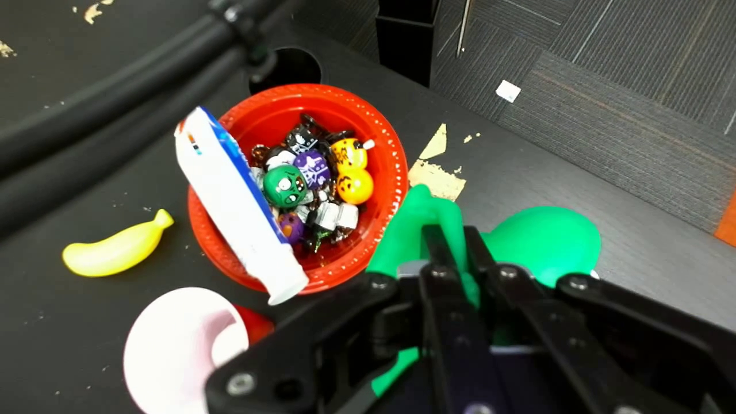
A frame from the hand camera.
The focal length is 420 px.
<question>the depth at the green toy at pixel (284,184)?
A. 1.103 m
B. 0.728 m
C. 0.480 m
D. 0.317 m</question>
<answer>D.</answer>
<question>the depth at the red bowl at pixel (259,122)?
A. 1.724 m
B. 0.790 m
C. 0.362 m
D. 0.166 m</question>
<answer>C.</answer>
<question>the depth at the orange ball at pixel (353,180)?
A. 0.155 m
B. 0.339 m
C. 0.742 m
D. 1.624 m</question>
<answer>B.</answer>
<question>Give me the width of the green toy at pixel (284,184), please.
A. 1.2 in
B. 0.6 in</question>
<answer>A.</answer>
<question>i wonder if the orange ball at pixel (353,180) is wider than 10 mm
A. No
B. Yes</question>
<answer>B.</answer>
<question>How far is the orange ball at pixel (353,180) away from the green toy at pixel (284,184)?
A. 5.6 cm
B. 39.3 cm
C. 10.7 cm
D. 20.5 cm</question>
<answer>A.</answer>
